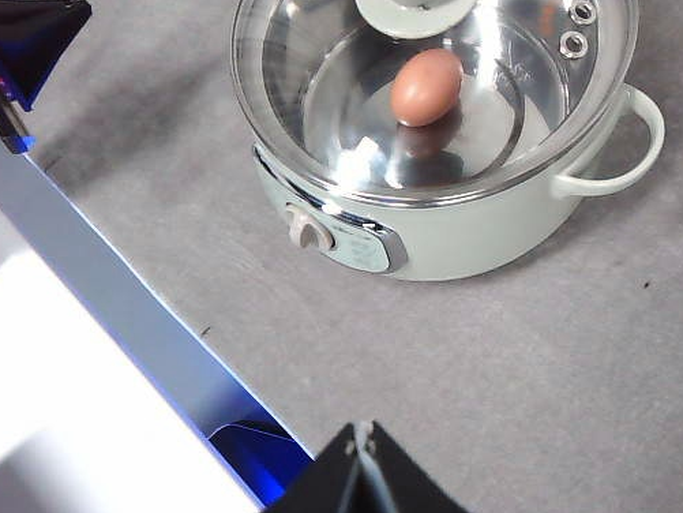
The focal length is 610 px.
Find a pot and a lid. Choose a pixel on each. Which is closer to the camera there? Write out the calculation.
Pot: at (461, 228), depth ≈ 36.0 cm
Lid: at (461, 89), depth ≈ 46.3 cm
Compare the depths: 36.0 < 46.3
Answer: pot
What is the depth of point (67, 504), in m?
0.44
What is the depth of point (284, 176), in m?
0.37
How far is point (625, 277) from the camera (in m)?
0.44
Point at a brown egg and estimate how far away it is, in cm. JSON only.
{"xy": [427, 86], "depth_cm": 41.5}
